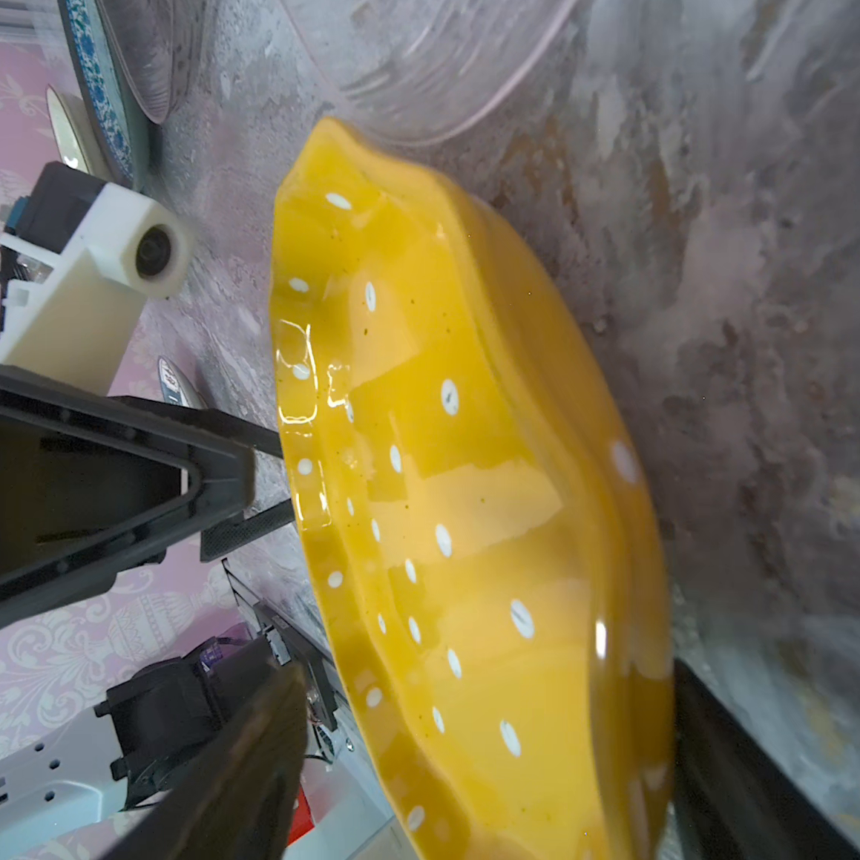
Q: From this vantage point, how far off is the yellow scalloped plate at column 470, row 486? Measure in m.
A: 0.132 m or so.
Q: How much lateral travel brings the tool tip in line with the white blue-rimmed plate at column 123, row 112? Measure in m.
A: Close to 0.220 m to the left.
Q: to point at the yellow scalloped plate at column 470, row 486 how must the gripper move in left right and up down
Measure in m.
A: You'd go 0.000 m to the left and 0.010 m up.
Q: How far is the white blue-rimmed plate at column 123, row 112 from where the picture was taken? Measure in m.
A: 0.316 m, roughly.
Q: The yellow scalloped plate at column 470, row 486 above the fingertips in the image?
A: Yes.
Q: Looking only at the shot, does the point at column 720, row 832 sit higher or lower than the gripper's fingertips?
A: The point at column 720, row 832 is lower in the shot.
